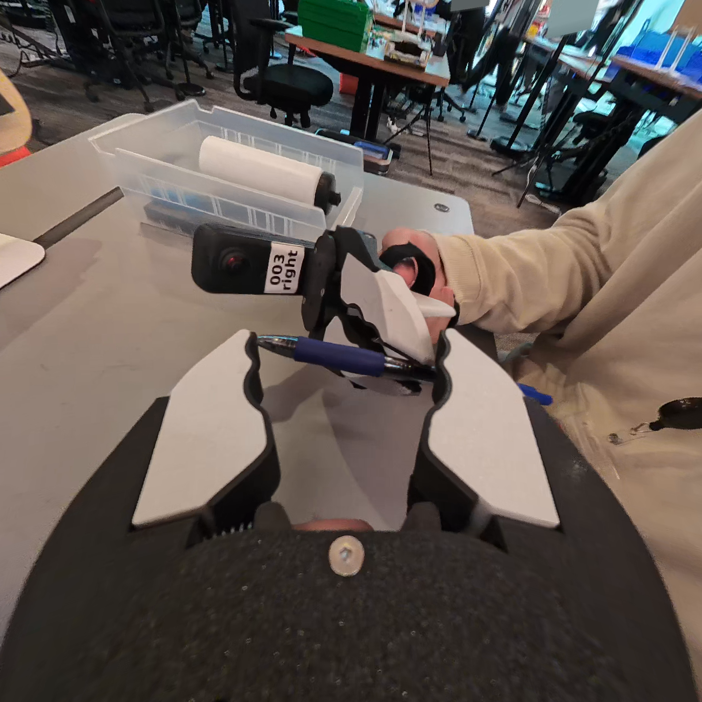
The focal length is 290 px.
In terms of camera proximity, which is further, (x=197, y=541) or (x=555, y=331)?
(x=555, y=331)

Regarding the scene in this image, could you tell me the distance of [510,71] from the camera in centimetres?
369.5

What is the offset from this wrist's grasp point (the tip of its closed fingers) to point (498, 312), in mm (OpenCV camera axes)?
(171, -34, 195)

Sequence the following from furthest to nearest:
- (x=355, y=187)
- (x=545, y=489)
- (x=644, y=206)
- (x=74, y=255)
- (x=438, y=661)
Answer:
(x=355, y=187) → (x=74, y=255) → (x=644, y=206) → (x=545, y=489) → (x=438, y=661)

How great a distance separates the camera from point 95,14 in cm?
185.6

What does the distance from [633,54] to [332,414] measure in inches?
133.55

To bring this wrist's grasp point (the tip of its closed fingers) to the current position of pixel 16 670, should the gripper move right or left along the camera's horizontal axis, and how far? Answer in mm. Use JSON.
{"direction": "left", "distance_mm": 45}

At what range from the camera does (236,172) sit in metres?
0.45

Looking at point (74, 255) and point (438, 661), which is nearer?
point (438, 661)

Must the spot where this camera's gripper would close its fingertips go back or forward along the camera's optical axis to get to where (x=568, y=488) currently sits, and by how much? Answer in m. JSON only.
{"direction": "back", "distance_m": 0.080}

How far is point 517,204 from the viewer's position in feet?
7.93

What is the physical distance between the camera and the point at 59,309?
31.1 centimetres

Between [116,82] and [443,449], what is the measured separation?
376.3 centimetres

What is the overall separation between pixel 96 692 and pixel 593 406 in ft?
1.34

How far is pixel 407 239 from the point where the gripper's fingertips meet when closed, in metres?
0.11

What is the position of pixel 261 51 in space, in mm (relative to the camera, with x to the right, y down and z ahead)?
(-461, -1555, 1526)

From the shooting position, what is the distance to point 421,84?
146.9 centimetres

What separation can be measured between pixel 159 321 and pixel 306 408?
0.627 feet

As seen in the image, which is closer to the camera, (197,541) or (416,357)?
(197,541)

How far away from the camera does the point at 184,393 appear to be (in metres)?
0.09

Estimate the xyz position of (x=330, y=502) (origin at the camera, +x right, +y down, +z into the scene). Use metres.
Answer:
(-0.017, 0.126, 0.245)

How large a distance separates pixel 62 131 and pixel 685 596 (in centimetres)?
303.8

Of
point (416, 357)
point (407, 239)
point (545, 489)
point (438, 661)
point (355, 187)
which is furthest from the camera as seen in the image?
point (355, 187)

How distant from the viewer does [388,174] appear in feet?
7.56

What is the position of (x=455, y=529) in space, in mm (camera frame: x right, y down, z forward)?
(25, 42, 70)

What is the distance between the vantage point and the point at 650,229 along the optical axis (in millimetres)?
285

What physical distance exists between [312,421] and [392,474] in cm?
8.9
